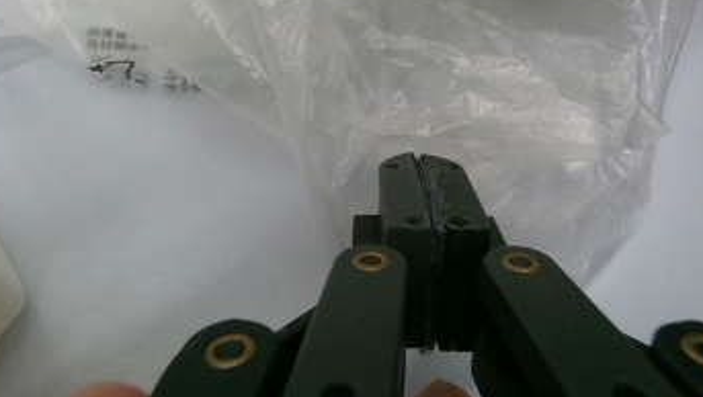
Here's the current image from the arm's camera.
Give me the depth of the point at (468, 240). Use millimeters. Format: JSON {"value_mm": 83}
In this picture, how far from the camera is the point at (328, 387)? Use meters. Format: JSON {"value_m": 0.052}
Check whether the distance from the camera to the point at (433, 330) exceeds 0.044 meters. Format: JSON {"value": true}
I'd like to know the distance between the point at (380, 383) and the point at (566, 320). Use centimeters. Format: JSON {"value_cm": 2.8}
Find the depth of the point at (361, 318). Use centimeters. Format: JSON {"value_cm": 6.3}
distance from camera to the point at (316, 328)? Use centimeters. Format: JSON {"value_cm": 6.1}
